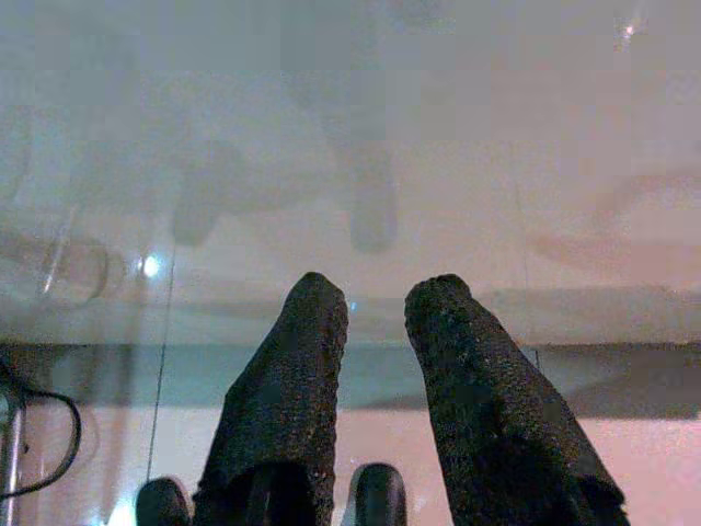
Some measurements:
How far off is the spot at <346, 494> from whoever took this picture?
approximately 610 mm
Which of these is closer to the viewer: the spot at <124, 498> or the spot at <312, 300>?
the spot at <312, 300>
camera to the spot at <62, 449> longer than camera to the spot at <548, 413>?
yep
Please report the distance between the lens and the spot at <428, 340>.
approximately 88 mm
Give me the range from the camera to the spot at <392, 441>.
approximately 619 mm
